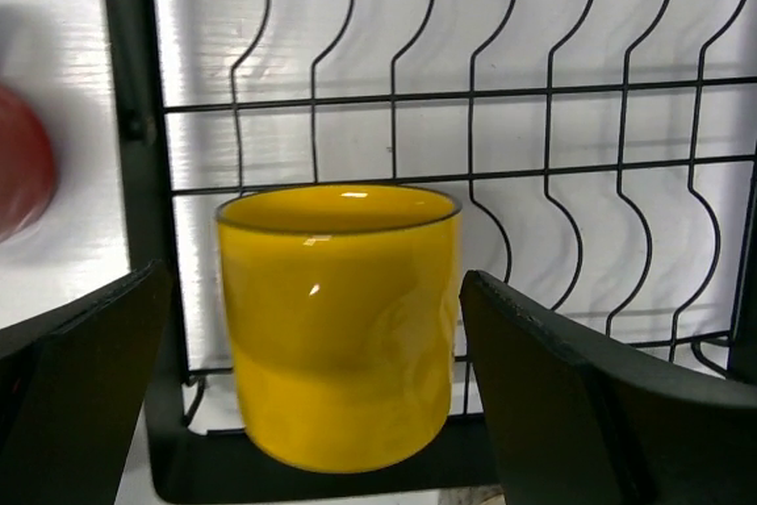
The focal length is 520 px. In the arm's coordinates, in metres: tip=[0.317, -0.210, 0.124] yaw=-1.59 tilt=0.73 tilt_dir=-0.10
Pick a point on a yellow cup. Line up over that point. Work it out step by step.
Yellow cup: pixel (341, 274)
Going straight down, the gripper lands at: (314, 278)
Offset right in the picture ≈ 0.007 m
Offset up in the picture ≈ 0.002 m
Picture right, in the arm's axes = (cos(yaw), sin(yaw)) = (cos(-1.59), sin(-1.59)) = (-0.019, -1.000)
Picture up, in the arm's axes = (-sin(yaw), cos(yaw)) = (1.000, -0.019)
Move = offset right · picture right + offset up · picture up = 0.007 · (-0.019, -1.000) + 0.002 · (1.000, -0.019) = (0.002, -0.007) m
New position = tip + move = (0.317, -0.210) + (0.002, -0.007) = (0.319, -0.217) m
Distance to move = √(0.002² + (-0.007)²) = 0.007 m
Lined up before the move (within 0.02 m)? 0.007 < 0.02, so yes
